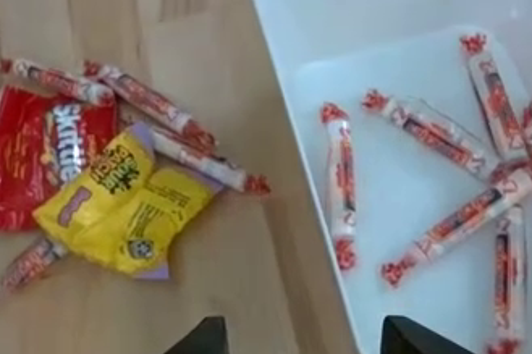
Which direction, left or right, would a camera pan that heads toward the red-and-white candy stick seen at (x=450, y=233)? right
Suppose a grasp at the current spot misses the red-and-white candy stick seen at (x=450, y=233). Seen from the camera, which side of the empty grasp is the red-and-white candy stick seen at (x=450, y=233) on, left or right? right
